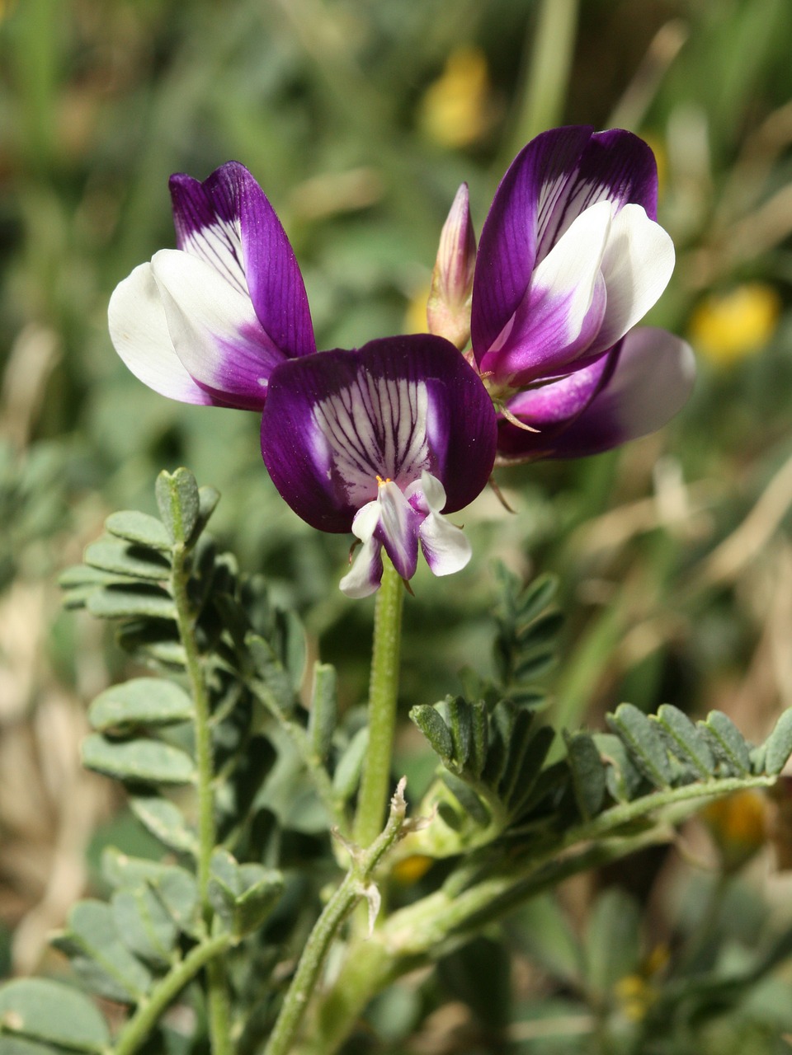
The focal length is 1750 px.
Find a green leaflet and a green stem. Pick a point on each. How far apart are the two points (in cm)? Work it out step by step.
Green leaflet: at (138, 761), depth ~ 10.0 cm
Green stem: at (200, 718), depth ~ 9.5 cm
Gap in the image plane ~ 0.5 cm
Depth gap = 10.0 - 9.5 = 0.5 cm
Straight-line distance = sqrt(gap in the image plane**2 + depth gap**2) = sqrt(0.5**2 + 0.5**2) = 0.7 cm
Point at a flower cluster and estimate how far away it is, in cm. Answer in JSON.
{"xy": [421, 385], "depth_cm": 8.1}
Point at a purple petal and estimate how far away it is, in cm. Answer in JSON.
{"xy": [549, 212], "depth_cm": 8.6}
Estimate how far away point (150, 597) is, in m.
0.094
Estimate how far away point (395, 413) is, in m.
0.082
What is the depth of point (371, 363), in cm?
8.0
